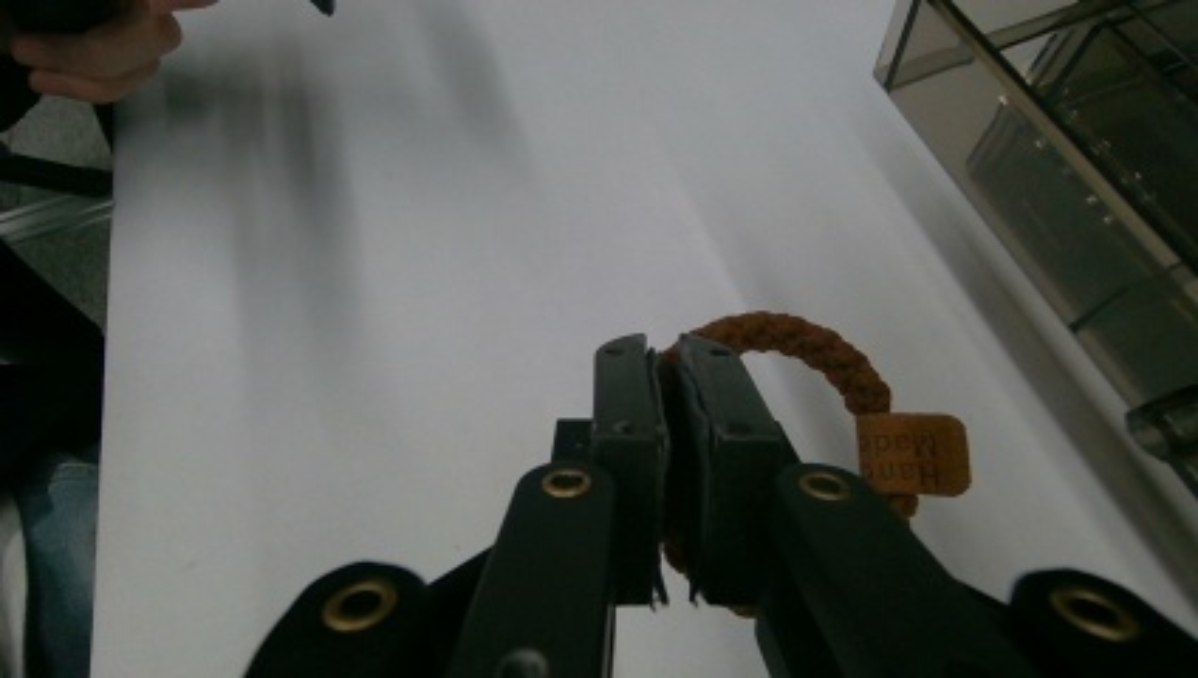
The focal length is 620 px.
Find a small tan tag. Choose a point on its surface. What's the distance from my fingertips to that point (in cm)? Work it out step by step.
Where the fingertips would meet: pixel (646, 386), depth ≈ 11.2 cm
Small tan tag: pixel (914, 456), depth ≈ 8.4 cm
Forward = object depth - fingertip depth = 8.4 - 11.2 = -2.8 cm
Right of the fingertips ≈ 3.5 cm
Down from the fingertips ≈ 0.8 cm
Distance = √(forward² + right² + down²) = √((-2.8)² + 3.5² + 0.8²) = 4.6 cm
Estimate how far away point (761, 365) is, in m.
0.203
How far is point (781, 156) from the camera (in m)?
0.238
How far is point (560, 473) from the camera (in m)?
0.073
